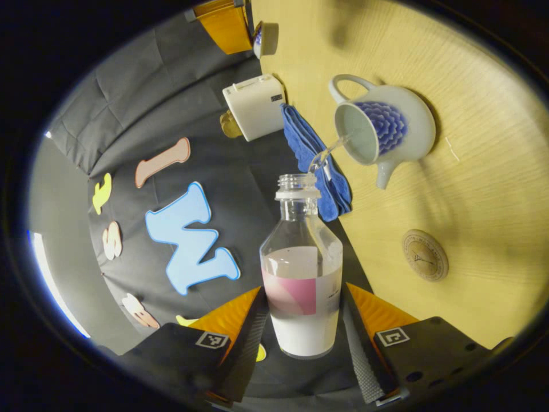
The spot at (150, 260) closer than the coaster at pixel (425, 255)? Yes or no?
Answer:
no
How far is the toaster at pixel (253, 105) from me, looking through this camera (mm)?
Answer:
451mm
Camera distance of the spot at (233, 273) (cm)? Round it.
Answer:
50cm
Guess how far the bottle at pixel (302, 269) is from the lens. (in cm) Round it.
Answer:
11cm
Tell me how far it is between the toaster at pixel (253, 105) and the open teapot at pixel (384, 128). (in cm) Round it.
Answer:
46cm
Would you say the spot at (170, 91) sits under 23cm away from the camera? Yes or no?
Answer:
no
